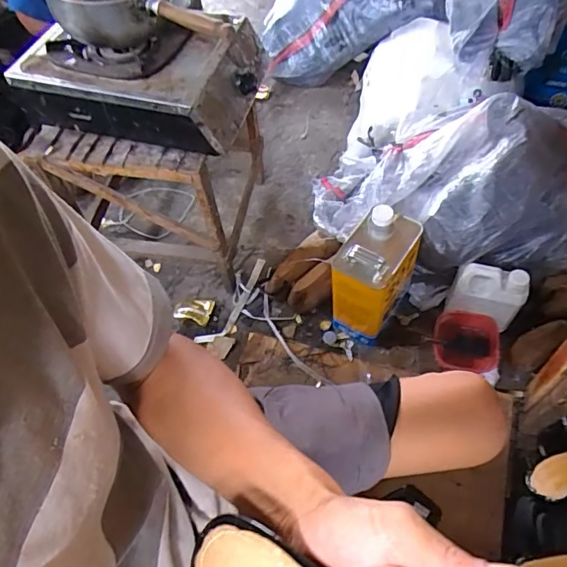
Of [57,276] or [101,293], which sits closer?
[57,276]

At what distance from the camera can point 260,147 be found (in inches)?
48.07

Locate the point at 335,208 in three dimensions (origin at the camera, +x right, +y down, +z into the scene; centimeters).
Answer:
(12.3, -17.8, 115.6)

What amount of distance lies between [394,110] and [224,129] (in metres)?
0.608

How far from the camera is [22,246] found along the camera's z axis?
0.245 meters

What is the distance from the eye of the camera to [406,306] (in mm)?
1078

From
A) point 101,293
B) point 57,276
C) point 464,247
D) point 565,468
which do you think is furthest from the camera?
point 464,247

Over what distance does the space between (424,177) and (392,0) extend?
732mm

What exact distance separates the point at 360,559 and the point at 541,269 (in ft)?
3.209

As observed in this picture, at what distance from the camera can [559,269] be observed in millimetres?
1033

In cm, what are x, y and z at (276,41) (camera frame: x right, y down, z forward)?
(-2.1, -76.9, 154.3)

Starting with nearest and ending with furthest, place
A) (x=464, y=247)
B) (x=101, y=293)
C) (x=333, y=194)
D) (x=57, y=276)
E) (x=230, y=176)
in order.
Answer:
(x=57, y=276) → (x=101, y=293) → (x=464, y=247) → (x=333, y=194) → (x=230, y=176)

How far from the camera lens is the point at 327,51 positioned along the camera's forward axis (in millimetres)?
1443

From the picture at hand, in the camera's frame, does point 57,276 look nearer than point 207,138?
Yes

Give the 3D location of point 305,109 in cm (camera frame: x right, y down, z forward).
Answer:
(6.6, -52.9, 147.6)

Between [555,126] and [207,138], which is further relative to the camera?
[555,126]

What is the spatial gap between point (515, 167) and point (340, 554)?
803 millimetres

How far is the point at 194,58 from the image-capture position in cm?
84.8

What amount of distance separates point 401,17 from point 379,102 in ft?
0.884

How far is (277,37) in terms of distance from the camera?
1543 millimetres

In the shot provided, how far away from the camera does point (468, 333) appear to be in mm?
1011

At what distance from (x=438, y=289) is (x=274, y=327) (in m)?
0.369

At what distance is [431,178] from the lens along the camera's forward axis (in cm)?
94.2
